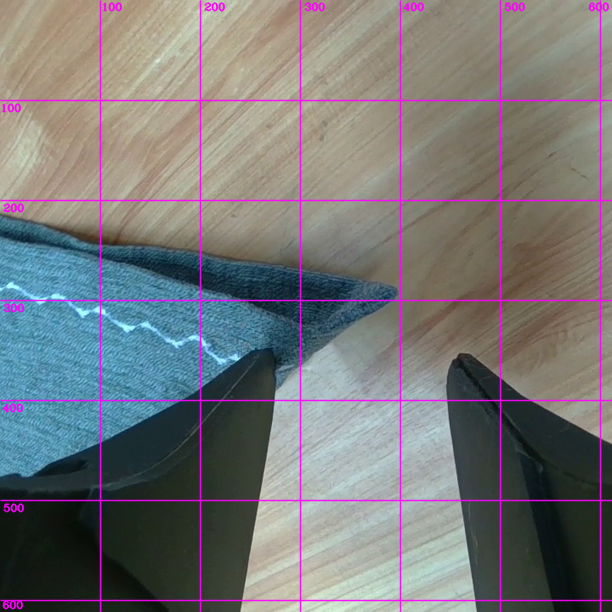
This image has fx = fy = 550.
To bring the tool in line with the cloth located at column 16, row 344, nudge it left.
